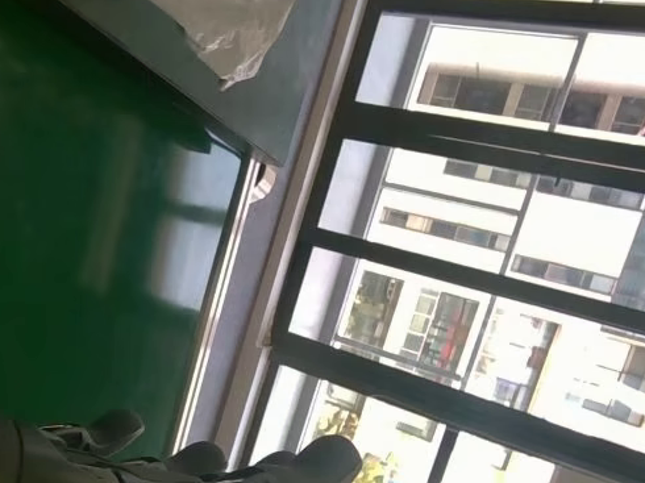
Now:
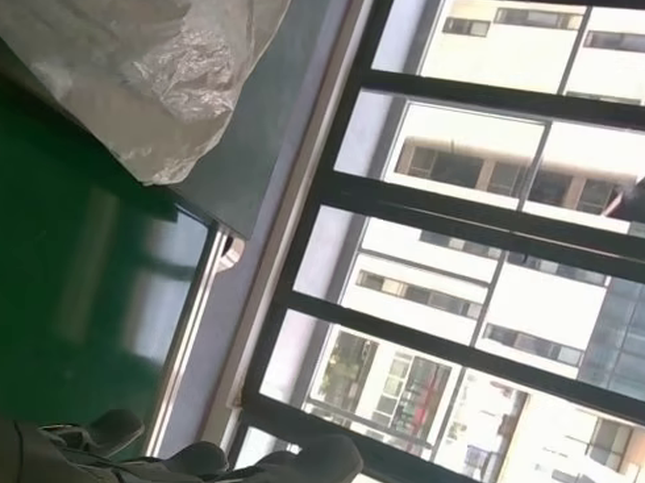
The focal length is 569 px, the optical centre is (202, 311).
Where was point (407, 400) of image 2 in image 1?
[434, 337]
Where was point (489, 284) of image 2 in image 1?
[518, 213]
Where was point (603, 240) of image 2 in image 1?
[641, 157]
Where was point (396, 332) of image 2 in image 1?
[424, 265]
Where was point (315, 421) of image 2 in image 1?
[343, 357]
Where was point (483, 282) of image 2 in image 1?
[512, 210]
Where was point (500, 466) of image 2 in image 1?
[530, 397]
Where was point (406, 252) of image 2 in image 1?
[431, 184]
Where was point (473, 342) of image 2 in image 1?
[502, 273]
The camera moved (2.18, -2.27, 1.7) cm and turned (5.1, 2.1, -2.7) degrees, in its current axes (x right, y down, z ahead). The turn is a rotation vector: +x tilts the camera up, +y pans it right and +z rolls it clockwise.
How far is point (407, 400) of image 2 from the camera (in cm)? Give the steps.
Match in image 1: (434, 337)
Lens distortion: small
With the camera's turn undone = (434, 337) rotated by (-5.1, -2.1, 2.7) degrees = (409, 398)
Disparity in x = 409 - 407 = 2 px, too small to triangulate
Depth ≈ 252.9 cm
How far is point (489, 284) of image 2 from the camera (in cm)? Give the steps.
Match in image 1: (518, 213)
Lens distortion: small
With the camera's turn undone = (518, 213) rotated by (-5.1, -2.1, 2.7) degrees = (491, 280)
Disparity in y = 280 - 284 = -4 px, too small to triangulate
Depth ≈ 247.4 cm
